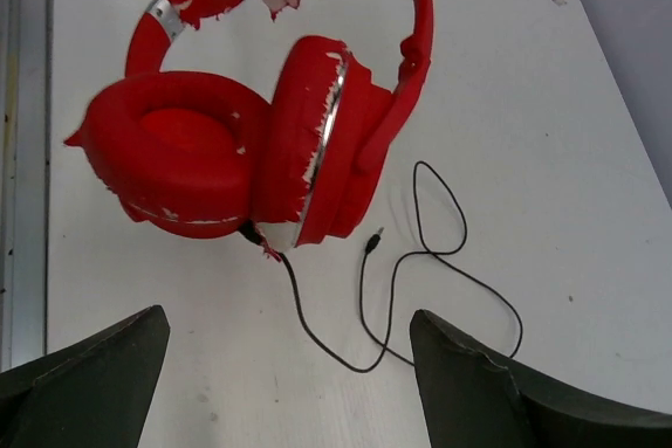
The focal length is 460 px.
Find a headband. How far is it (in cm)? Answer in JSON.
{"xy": [180, 5], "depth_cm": 26.3}
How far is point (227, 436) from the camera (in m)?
0.33
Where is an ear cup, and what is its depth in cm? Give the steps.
Location: (172, 139)
Edges: (78, 131), (253, 166)
Size in pixels = √((253 − 78)² + (166 − 131)²) = 178 px
Actual size ≈ 7.4 cm
Distance = focal length × actual size ÷ size in pixels = 460 × 7.4 ÷ 178 = 19.1 cm
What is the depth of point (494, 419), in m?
0.09
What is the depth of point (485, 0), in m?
0.60
